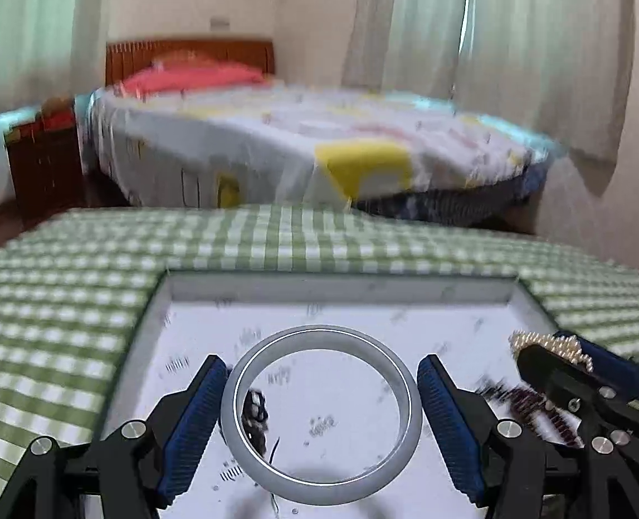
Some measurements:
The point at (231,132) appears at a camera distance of 60.6 centimetres.
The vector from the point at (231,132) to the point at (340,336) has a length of 57.4 centimetres.
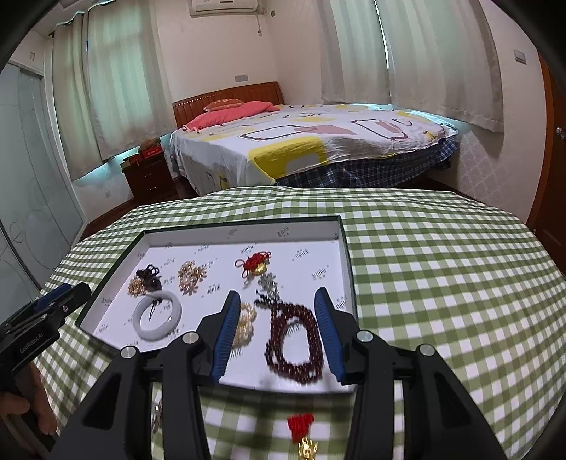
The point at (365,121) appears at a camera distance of 83.0 centimetres.
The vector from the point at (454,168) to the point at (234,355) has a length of 169.3 centimetres.
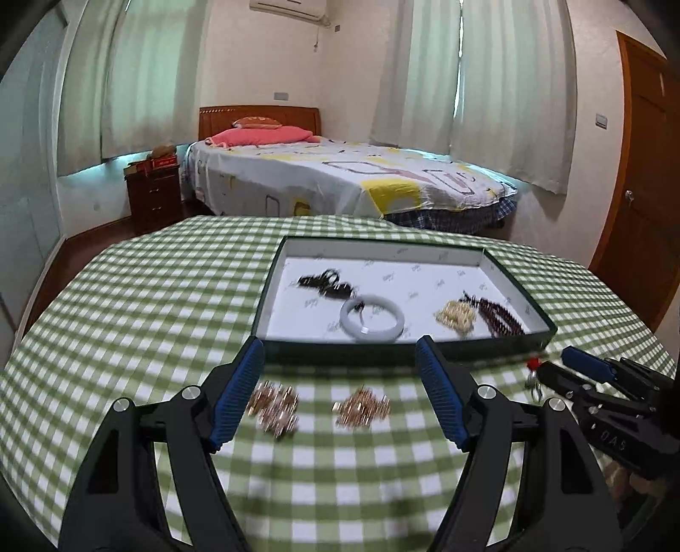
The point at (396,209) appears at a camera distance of 66.6 centimetres.
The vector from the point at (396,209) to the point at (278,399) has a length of 58.9 centimetres.
